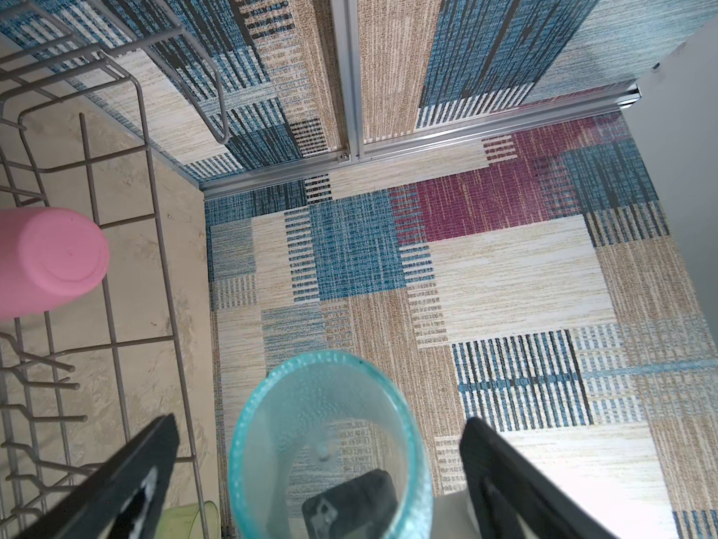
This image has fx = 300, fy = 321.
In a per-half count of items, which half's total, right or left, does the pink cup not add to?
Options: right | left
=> right
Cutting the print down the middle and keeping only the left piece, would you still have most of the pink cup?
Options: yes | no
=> yes
